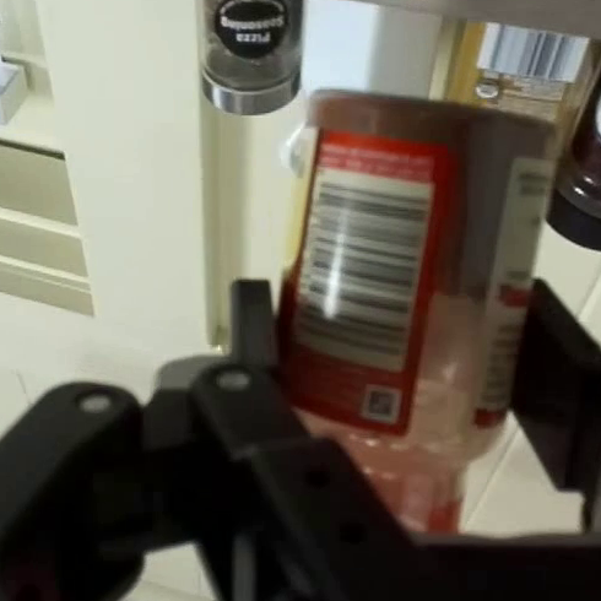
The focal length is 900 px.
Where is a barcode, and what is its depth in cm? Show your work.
Location: (520, 53)
Endpoints: (481, 46), (581, 62)
Size in pixels = sqrt((581 - 481)**2 + (62 - 46)**2) = 101 px
Real size ~ 3.4 cm
Depth = focal length * real size / size in pixels = 900 * 3.4 / 101 = 30.3 cm
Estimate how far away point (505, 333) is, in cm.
14.6
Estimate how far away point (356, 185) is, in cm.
14.4
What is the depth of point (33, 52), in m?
0.63
